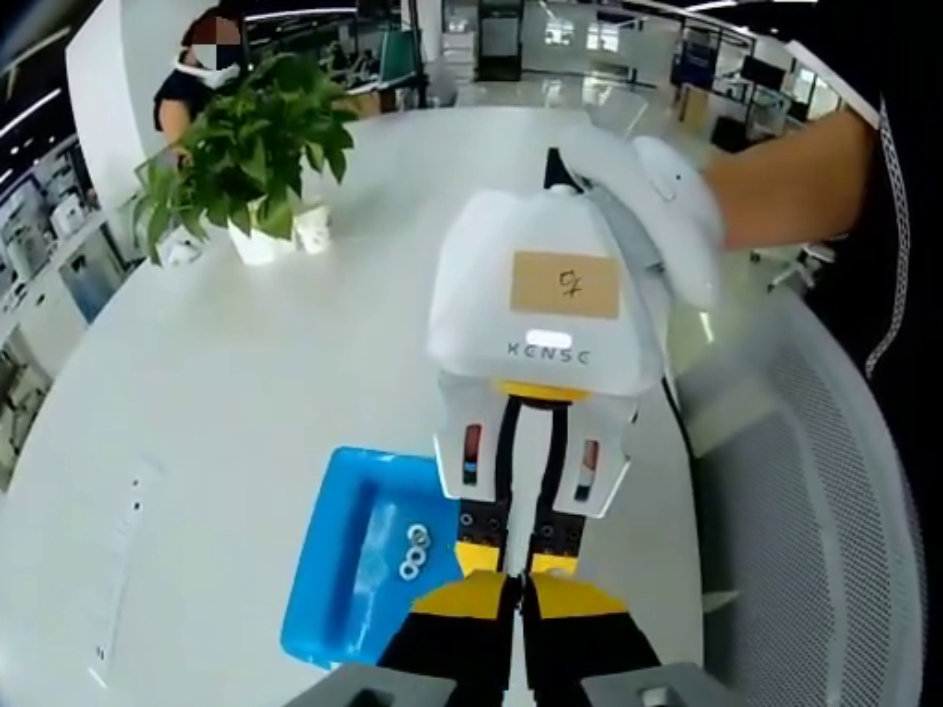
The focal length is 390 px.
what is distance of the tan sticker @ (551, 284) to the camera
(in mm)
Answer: 86 millimeters.
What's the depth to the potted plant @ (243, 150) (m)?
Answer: 0.331 meters.
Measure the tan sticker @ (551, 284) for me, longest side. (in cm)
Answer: 2.5 centimeters.
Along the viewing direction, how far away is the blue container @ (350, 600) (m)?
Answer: 0.256 meters.
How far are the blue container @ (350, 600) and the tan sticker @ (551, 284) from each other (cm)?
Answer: 28.5 centimeters.
